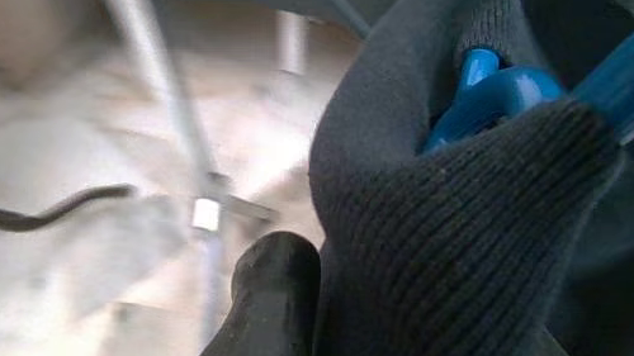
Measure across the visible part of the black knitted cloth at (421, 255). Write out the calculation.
Actual span: about 3.3 cm
Edge pixels: (317, 211), (547, 310)
Span in the image = sqrt((547 - 317)^2 + (310 - 211)^2) = 250 px
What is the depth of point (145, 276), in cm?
83.9
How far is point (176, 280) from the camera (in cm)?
83.8
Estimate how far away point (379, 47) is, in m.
0.10
